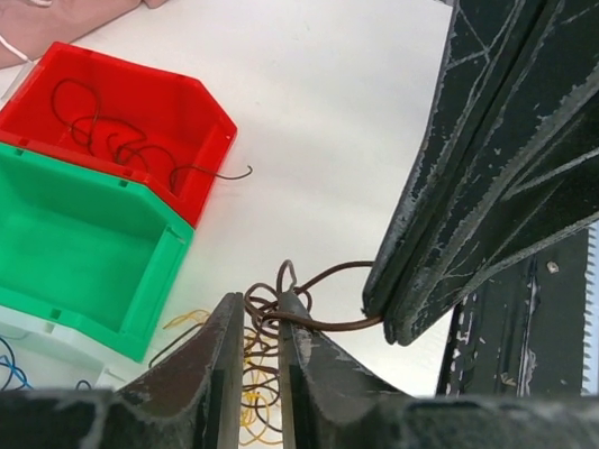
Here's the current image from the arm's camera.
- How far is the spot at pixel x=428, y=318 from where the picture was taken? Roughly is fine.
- 11cm
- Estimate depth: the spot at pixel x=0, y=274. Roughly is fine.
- 39cm
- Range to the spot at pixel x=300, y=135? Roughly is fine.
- 52cm
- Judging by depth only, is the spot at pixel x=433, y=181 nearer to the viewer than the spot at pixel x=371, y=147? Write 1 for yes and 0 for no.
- 1
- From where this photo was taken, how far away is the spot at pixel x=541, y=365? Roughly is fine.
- 43cm
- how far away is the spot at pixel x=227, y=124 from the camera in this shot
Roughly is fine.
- 46cm
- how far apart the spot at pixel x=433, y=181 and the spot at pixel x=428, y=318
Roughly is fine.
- 3cm
